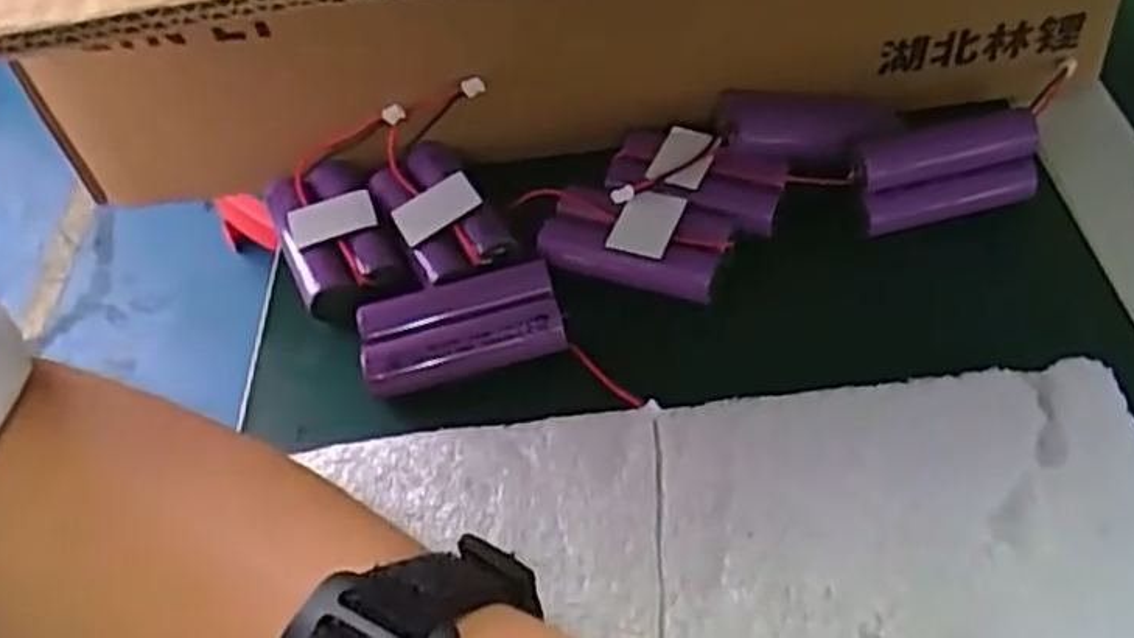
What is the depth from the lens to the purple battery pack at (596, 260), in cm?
34.9
